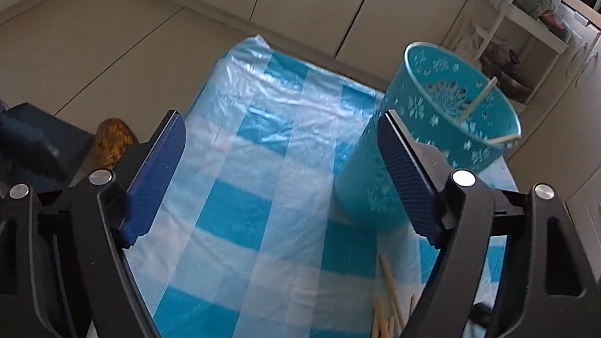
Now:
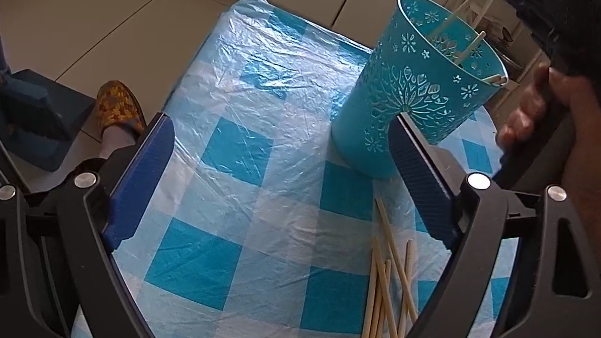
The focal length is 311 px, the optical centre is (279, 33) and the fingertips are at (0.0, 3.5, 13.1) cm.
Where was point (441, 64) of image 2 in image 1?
[451, 131]
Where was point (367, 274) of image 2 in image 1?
[369, 332]
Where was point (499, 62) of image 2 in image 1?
[510, 111]
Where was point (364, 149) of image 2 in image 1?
[368, 208]
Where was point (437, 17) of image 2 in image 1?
[445, 65]
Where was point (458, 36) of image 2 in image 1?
[468, 83]
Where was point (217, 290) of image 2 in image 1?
out of view
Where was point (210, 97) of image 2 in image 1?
[206, 156]
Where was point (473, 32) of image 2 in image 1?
[484, 78]
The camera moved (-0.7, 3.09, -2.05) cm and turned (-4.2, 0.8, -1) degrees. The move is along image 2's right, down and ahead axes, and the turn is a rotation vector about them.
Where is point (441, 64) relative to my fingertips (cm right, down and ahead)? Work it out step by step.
Match in image 1: (451, 131)
Lens distortion: too large to triangulate
Depth by eye: about 20.4 cm
Right of the camera: about 11.9 cm
Down from the camera: about 2.2 cm
From the fingertips = (right, down, depth) - fingertips = (11.9, 2.2, 20.4) - (0.0, 3.5, 13.1) = (11.9, -1.3, 7.3) cm
Between the fingers? no
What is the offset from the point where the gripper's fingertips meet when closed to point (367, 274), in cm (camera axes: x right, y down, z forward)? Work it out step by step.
Match in image 1: (369, 332)
Lens distortion: too large to triangulate
Depth by eye: about 19.4 cm
Right of the camera: about 7.4 cm
Down from the camera: about 20.2 cm
From the fingertips = (right, down, depth) - fingertips = (7.4, 20.2, 19.4) - (0.0, 3.5, 13.1) = (7.4, 16.7, 6.3) cm
Between the fingers? no
